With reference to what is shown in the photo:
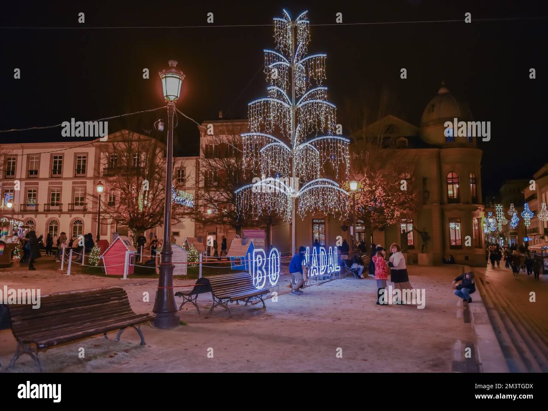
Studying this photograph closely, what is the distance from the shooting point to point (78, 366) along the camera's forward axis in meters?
5.42

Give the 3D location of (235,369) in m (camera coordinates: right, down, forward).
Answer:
(-0.53, 2.24, 5.36)

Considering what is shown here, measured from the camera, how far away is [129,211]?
21808 mm

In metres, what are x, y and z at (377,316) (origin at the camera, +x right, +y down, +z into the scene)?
(2.52, 2.70, 9.48)

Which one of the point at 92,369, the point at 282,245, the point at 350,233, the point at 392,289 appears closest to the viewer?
the point at 92,369

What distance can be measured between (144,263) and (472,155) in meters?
28.9

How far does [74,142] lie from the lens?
45202 millimetres

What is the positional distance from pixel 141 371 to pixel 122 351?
108cm

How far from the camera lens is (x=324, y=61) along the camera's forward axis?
15.6 meters

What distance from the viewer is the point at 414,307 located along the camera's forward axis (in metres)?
10.8

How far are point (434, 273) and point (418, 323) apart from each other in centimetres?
1543

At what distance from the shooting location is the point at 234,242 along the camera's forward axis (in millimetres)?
22258

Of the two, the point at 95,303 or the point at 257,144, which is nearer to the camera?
the point at 95,303

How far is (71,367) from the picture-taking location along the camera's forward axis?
17.7ft

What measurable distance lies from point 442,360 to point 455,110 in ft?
113

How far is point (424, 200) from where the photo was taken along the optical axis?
1320 inches

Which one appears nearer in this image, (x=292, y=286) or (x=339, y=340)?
(x=339, y=340)

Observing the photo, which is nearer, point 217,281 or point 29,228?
point 217,281

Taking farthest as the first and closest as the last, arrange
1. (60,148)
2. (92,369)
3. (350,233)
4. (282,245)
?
(60,148) → (282,245) → (350,233) → (92,369)

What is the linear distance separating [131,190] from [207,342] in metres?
17.6

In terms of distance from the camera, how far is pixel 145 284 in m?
14.6
